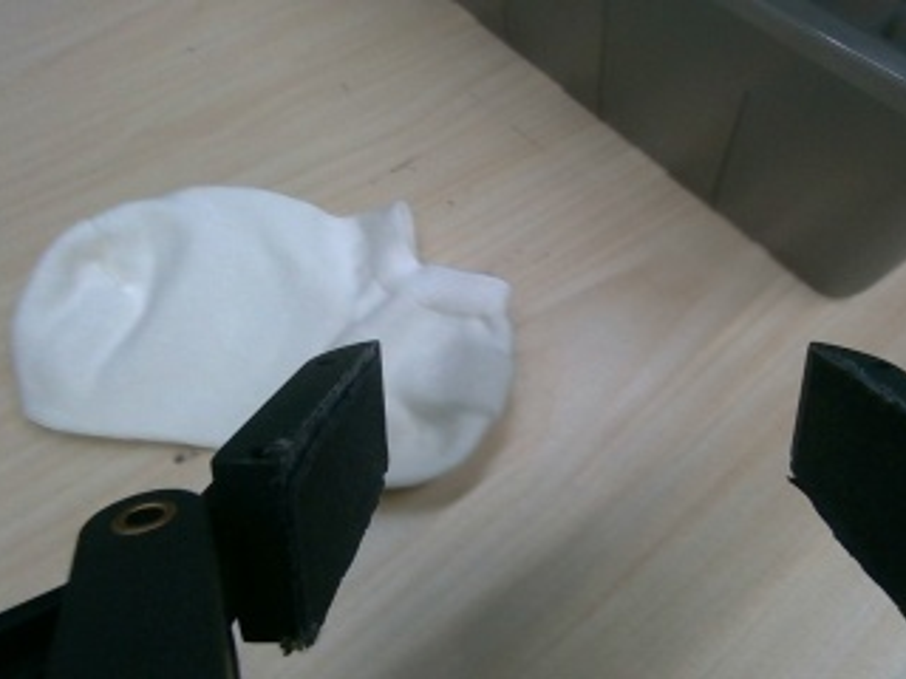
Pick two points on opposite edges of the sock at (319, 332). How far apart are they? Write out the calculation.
Physical size ≈ 14.2 cm
Edges: (31, 282), (513, 366)
Size in the image = √((513 − 31)² + (366 − 282)²) = 489 px
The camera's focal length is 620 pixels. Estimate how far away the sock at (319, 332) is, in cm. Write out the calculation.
Distance from the camera = focal length × physical size / size in the image = 620 × 14.2 / 489 = 18.0 cm
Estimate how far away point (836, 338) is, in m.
0.188
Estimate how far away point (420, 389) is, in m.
0.169
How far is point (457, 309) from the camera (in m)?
0.177
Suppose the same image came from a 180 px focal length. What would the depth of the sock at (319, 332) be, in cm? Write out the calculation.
Distance from the camera = focal length × physical size / size in the image = 180 × 14.2 / 489 = 5.2 cm
